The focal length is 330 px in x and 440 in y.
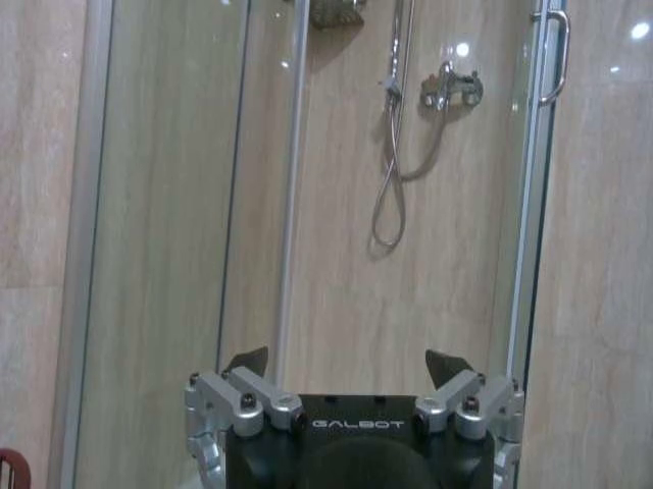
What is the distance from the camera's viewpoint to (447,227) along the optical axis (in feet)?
3.45

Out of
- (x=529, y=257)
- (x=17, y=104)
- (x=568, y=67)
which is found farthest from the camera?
(x=568, y=67)

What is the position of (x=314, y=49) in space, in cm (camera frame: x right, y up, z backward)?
(-7.0, 55.4, -126.9)

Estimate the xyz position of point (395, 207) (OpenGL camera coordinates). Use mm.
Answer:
(207, 92, -1116)

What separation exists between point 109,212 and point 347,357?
2.560ft

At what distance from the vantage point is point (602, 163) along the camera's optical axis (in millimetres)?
911

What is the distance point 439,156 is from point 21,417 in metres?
1.09

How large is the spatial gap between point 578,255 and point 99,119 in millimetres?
1157

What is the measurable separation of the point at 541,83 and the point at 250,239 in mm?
779

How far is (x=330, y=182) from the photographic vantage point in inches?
47.57

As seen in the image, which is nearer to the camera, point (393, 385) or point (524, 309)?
point (524, 309)

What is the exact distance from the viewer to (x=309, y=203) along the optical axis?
123.1cm

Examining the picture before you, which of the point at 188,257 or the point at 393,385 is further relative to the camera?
the point at 393,385

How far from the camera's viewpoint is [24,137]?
52.8 cm

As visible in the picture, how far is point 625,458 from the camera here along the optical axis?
85.0 cm

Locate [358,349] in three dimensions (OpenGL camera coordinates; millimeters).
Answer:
(86, -269, -1131)

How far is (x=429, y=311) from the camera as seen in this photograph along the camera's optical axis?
1.05m

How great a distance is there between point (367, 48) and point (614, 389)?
106.1 cm

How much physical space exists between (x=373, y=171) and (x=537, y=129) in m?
0.57

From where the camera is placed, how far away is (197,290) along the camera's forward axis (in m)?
0.70

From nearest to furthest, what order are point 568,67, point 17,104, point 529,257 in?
point 17,104
point 529,257
point 568,67

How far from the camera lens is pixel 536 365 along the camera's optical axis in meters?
0.92
